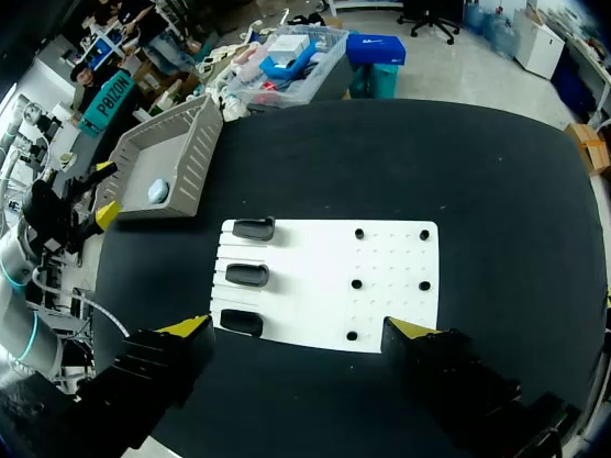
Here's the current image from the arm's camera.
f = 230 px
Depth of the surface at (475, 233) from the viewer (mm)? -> 245 millimetres
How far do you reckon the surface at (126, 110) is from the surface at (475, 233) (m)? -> 1.520 metres
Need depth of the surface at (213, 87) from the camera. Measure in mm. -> 796 millimetres
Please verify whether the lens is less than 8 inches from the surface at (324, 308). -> no
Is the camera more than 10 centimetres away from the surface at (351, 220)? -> yes
